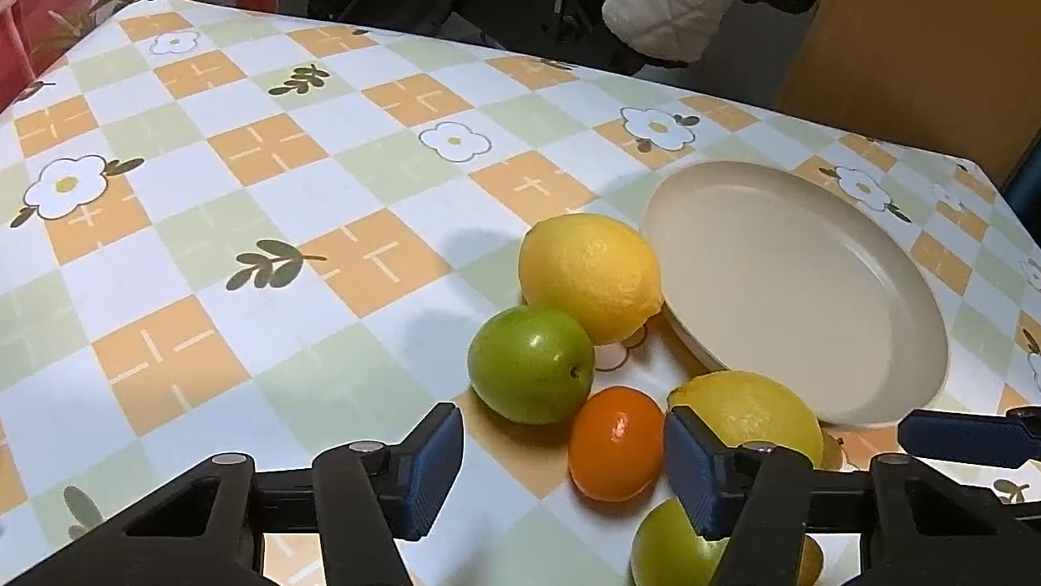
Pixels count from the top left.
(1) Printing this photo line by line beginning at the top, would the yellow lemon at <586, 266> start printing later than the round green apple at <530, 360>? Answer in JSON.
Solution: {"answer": "no"}
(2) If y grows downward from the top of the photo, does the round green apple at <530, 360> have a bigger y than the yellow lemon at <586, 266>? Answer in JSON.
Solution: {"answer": "yes"}
